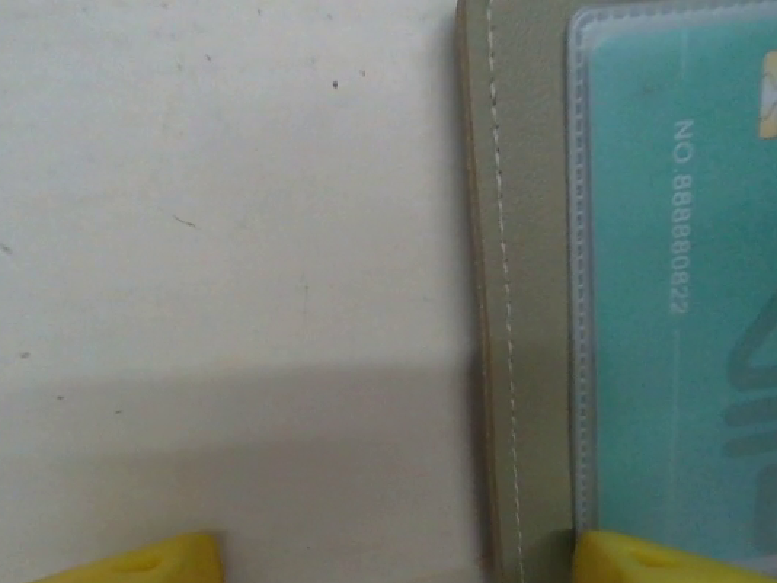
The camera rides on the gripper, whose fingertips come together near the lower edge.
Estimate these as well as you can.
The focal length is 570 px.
Prompt: To aim the TCP right at the teal card @ (706, 291), is that up or down in the image?
Response: That's a move up.

Prompt: For the next grasp on the teal card @ (706, 291), shift left or shift right?
Response: Right for the teal card @ (706, 291).

Prompt: Along the line the hand is pointing, how far ahead of the fingertips does the teal card @ (706, 291) lie? Round it.
Response: 1cm along the approach axis.

